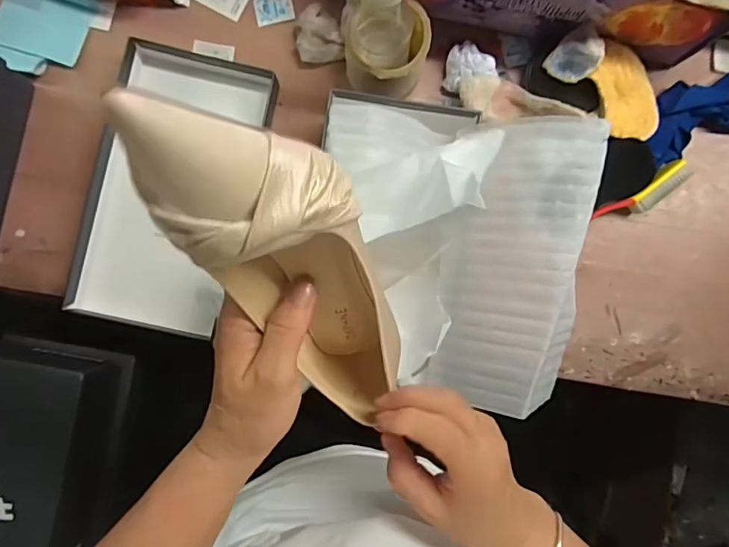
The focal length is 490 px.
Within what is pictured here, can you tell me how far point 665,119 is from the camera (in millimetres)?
565

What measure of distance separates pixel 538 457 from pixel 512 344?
1002mm

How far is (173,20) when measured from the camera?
0.583 metres

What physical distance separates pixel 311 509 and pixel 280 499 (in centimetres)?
2.9

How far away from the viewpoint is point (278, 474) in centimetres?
43.8

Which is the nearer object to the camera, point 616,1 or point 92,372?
point 616,1

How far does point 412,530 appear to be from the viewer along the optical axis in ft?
1.100

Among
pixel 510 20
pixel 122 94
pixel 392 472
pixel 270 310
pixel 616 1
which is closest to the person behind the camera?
pixel 122 94

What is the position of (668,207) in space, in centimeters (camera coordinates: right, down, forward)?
(36.4, -7.9, 57.6)

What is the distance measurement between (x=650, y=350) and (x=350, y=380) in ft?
1.351

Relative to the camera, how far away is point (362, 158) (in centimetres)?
49.2

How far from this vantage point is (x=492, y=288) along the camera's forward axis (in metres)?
0.465

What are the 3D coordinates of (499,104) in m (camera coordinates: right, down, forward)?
(0.154, -0.192, 0.558)

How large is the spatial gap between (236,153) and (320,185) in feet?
0.127

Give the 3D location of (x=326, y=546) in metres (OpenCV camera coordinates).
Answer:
(-0.024, 0.172, 0.313)

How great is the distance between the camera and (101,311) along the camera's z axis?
56.7 cm

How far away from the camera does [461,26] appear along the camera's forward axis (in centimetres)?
58.6

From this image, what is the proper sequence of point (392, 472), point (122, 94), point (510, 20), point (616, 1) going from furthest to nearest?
point (510, 20) → point (616, 1) → point (392, 472) → point (122, 94)

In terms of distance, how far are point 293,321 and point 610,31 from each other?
49.2cm

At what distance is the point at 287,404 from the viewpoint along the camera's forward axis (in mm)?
278

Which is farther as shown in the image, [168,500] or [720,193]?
[720,193]

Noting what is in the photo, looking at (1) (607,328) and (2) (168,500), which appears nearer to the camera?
(2) (168,500)

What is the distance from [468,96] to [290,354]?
398 mm
